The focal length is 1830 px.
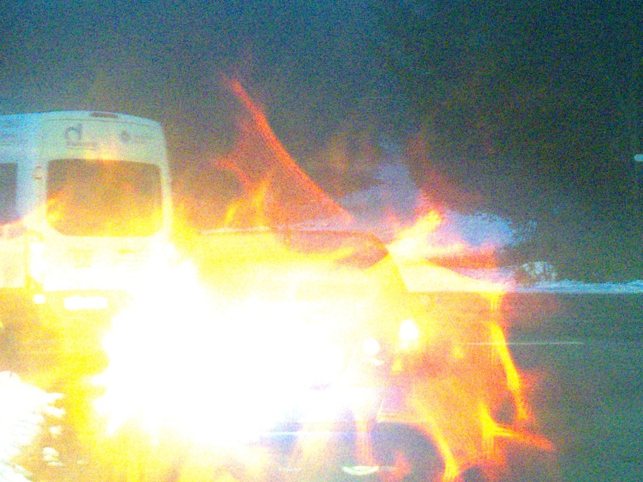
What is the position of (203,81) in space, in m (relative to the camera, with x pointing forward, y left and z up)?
(9.49, 0.61, 0.82)

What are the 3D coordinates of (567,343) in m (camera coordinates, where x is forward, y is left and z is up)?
(22.09, -2.97, -1.23)

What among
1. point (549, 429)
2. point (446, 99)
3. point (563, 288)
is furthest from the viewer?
point (446, 99)

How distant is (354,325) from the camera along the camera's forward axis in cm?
973

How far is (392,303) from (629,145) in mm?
41722

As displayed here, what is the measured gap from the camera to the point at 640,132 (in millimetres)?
50606

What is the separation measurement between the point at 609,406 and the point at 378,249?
5.94 metres

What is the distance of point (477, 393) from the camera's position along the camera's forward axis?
30.5 feet

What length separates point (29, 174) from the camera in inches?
770

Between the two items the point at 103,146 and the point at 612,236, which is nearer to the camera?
the point at 103,146

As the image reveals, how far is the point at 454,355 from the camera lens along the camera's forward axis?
9.56m

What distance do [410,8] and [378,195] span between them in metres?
49.0

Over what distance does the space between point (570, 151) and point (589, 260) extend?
52.4 feet

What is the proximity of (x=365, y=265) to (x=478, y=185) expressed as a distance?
45008 millimetres

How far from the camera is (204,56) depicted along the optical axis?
31.2 feet

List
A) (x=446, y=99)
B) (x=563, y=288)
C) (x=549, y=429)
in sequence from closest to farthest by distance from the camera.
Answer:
(x=549, y=429) < (x=563, y=288) < (x=446, y=99)

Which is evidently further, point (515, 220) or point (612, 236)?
point (515, 220)

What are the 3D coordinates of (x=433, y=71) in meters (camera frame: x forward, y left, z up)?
(56.37, -3.46, 5.19)

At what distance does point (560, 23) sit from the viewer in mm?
52086

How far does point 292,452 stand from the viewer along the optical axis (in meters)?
9.42

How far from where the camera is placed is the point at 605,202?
5478 centimetres

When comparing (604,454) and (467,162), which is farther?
(467,162)

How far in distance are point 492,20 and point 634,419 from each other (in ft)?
144
